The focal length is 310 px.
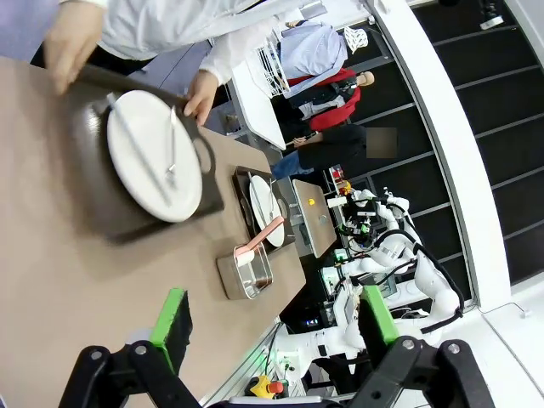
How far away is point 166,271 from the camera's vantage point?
51.8cm

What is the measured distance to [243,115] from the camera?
1.325m

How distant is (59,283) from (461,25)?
5898mm

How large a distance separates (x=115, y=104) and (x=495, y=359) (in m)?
4.245

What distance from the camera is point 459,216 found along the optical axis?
4179mm

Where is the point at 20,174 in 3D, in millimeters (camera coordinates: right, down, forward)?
(-317, -43, 298)

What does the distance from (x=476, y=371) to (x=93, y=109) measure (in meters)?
0.580

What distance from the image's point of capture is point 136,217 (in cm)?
49.3

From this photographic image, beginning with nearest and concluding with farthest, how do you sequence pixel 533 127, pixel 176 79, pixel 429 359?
pixel 429 359 → pixel 176 79 → pixel 533 127

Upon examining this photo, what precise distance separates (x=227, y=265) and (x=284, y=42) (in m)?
2.295

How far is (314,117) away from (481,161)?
2844mm

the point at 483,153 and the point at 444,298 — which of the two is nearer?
the point at 444,298

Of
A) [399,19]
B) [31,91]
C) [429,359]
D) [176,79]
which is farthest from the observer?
[399,19]

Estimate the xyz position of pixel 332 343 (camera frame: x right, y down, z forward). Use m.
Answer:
(0.226, 0.496, 1.047)

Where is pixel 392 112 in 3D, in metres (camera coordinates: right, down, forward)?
(1.990, -1.580, 4.656)

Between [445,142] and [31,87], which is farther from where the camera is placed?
[445,142]

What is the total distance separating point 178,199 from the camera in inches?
22.85

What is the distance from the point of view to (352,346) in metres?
1.021

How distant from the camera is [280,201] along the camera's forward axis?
1263 millimetres

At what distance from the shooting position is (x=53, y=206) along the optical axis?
0.340 metres

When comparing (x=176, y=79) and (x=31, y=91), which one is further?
(x=176, y=79)

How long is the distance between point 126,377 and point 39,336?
28.1 centimetres

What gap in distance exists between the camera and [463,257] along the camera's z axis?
4.245 metres
